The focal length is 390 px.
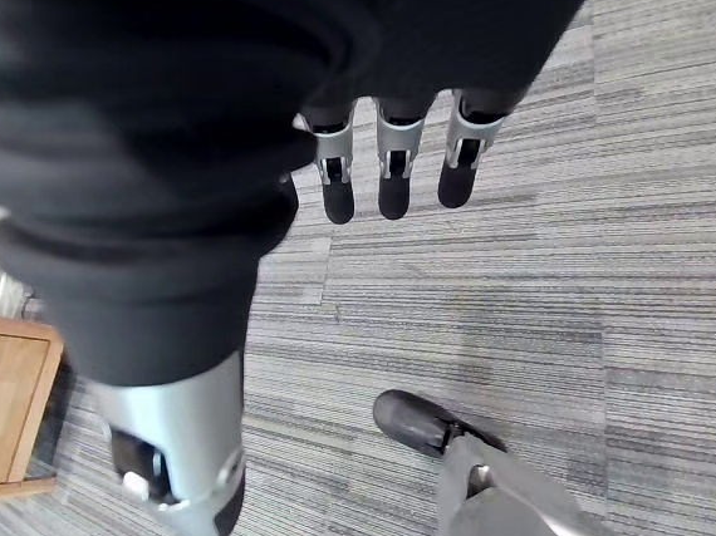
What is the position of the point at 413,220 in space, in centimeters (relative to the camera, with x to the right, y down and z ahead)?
(9.7, -8.3, 70.5)

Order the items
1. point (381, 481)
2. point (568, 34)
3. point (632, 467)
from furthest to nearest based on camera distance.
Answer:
point (568, 34)
point (381, 481)
point (632, 467)

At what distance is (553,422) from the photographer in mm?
534

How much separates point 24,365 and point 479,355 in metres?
0.945

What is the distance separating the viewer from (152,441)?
72 mm

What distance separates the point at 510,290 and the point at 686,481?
0.292 m

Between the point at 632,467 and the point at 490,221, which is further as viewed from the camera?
the point at 490,221

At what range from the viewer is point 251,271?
68mm

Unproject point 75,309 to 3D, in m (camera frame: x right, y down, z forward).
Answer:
(-0.043, 0.006, 0.058)

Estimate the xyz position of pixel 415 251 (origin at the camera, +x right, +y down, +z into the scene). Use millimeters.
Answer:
(97, -28, 686)

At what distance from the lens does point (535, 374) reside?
0.557 m

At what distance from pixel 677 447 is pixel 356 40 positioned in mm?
607

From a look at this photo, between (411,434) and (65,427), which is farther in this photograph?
(65,427)

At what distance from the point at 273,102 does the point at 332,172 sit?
4.81 inches

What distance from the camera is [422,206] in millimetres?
705

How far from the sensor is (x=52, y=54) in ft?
0.133

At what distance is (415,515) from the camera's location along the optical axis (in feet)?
1.842

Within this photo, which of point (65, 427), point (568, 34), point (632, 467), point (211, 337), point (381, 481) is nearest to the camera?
point (211, 337)

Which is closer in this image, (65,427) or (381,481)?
(381,481)

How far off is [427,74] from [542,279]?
567 mm

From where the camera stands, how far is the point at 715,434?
1.526 ft

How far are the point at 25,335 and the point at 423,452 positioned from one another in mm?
881

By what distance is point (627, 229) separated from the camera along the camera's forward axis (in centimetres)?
56.3
